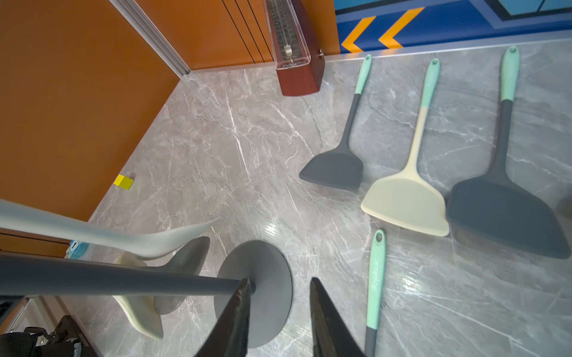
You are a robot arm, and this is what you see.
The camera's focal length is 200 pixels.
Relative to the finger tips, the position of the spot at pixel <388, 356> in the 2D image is lower.
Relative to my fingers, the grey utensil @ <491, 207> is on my right.
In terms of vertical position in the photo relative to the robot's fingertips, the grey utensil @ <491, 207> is further up.
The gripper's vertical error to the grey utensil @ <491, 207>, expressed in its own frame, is 0.05 meters down.
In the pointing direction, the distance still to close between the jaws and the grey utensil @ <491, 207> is 0.13 meters.
